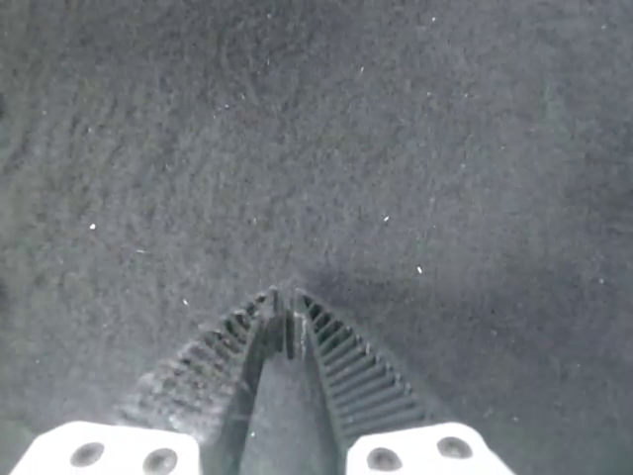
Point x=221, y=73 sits 14.8 centimeters from the camera.
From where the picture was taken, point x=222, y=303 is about 14.3 centimeters away.
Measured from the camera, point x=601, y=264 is 14.5 centimeters away.
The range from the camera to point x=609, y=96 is 14.6 centimeters.
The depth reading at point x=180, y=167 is 14.8 centimeters.
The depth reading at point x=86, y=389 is 13.4 centimeters.
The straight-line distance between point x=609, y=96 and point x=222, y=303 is 14.2 centimeters.
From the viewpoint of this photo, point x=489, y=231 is 14.8 centimeters away.
